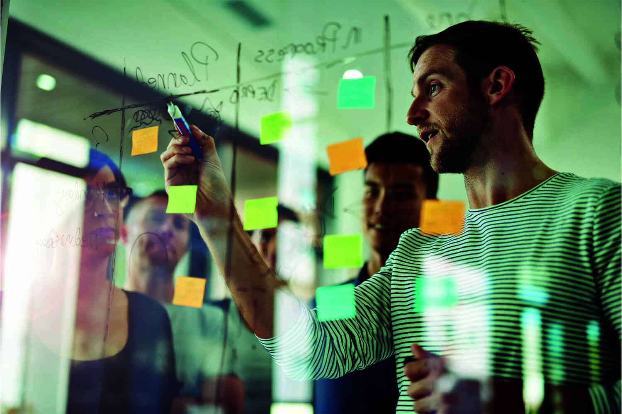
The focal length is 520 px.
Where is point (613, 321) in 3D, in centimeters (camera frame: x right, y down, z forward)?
(42, 16, 73)

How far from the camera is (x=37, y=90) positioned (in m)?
1.44

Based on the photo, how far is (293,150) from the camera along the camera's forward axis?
42.5 inches

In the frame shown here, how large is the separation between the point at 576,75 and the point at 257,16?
666mm

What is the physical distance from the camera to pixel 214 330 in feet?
3.66

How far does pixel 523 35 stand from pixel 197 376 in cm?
92

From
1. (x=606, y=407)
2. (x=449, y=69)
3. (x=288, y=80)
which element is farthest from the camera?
(x=288, y=80)

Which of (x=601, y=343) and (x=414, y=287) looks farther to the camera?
(x=414, y=287)

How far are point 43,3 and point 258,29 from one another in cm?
70

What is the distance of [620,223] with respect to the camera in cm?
74

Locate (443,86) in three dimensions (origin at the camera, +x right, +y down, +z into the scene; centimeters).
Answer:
(23, -21, 92)

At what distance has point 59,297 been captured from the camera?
1.33 meters

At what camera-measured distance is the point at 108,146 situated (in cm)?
131

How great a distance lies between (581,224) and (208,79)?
82 centimetres

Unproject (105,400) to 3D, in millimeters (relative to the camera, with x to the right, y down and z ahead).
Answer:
(-479, 454, 1225)

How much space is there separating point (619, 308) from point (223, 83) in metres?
0.87

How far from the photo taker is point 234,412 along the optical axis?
1066mm

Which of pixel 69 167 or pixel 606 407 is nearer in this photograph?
pixel 606 407

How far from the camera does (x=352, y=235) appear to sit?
1.00m

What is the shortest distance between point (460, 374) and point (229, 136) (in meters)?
0.67

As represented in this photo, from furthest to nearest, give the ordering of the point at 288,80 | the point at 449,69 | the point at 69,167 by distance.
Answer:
the point at 69,167 → the point at 288,80 → the point at 449,69

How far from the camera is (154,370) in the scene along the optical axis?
3.86 feet
